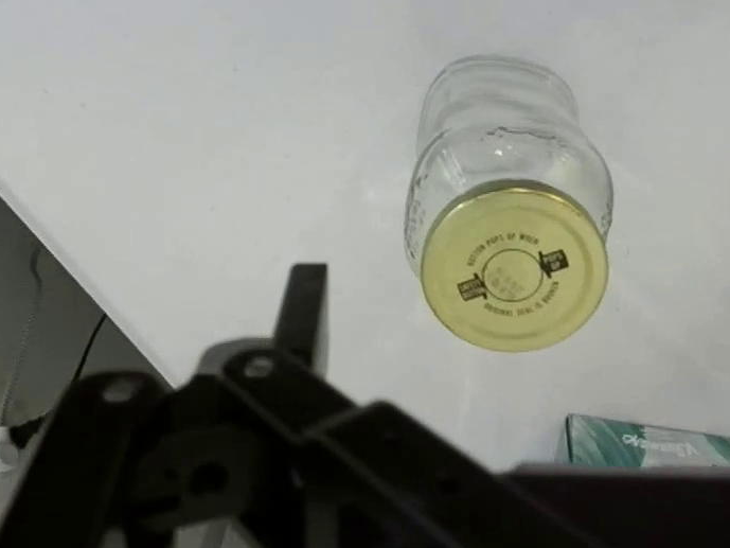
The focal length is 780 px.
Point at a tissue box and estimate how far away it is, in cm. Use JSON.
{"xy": [601, 443], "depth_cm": 48.7}
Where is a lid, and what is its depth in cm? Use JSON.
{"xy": [512, 258], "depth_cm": 26.4}
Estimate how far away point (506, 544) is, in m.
0.074
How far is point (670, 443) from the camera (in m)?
0.495
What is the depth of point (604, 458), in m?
0.475
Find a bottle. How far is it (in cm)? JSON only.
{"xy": [512, 189], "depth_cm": 26.3}
